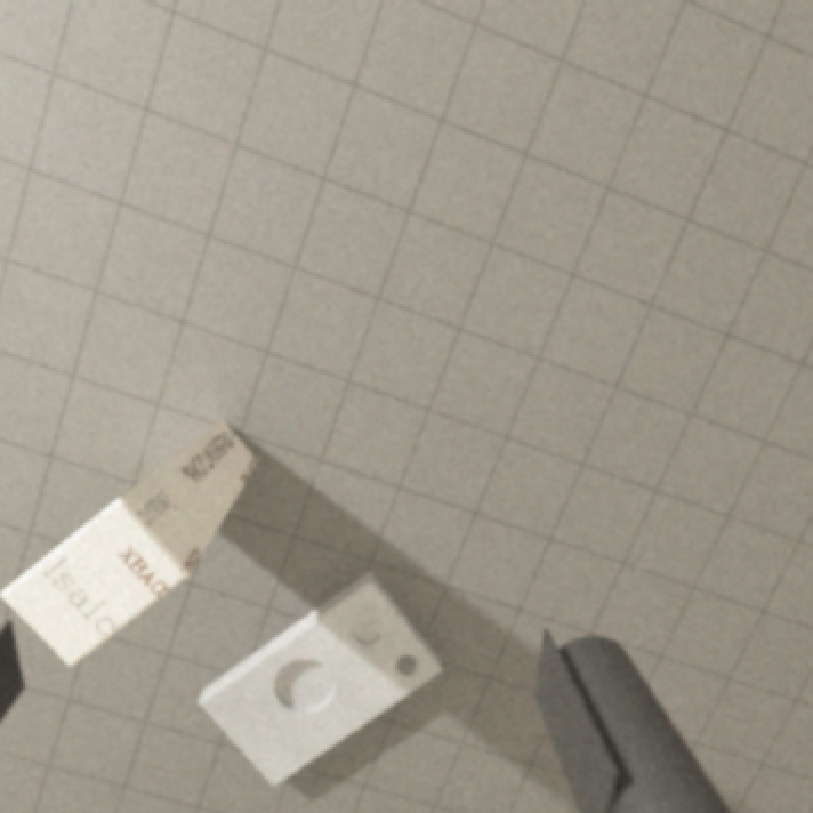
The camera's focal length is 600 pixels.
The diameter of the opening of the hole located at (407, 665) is 0.4 inches.
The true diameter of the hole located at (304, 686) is 1.0 inches.
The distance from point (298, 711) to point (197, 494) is 5.4 inches.
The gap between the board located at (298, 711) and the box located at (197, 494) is 2.6 inches.
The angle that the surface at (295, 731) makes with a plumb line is 90 degrees.
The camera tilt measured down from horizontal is 80 degrees.
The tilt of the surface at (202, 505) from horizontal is 90 degrees.
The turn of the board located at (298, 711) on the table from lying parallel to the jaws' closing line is 38 degrees.
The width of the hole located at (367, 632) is 0.4 inches.
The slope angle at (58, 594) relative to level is 0 degrees.
